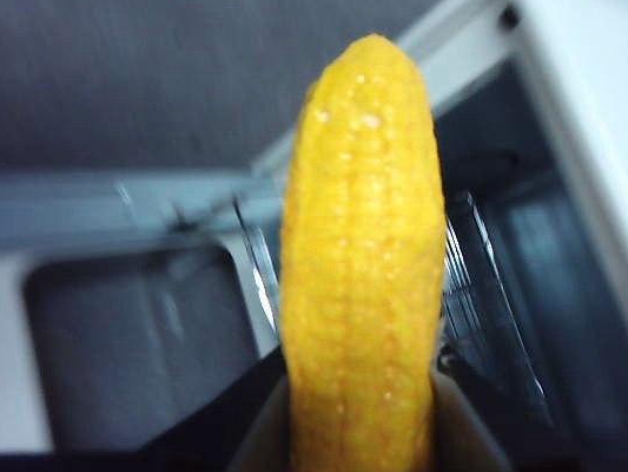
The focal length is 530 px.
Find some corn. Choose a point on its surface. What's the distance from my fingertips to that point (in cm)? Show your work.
Where the fingertips would meet: pixel (363, 354), depth: about 13.4 cm
Corn: pixel (362, 254), depth: about 9.6 cm
Ahead = object depth - fingertip depth = 9.6 - 13.4 = -3.8 cm
Right of the fingertips: about 0.0 cm
Down from the fingertips: about -2.5 cm
Distance = sqrt(ahead^2 + right^2 + down^2) = sqrt((-3.8)^2 + 0.0^2 + (-2.5)^2) = 4.5 cm
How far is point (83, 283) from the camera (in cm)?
23.9
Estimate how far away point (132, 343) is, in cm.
24.5
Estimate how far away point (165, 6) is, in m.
0.320
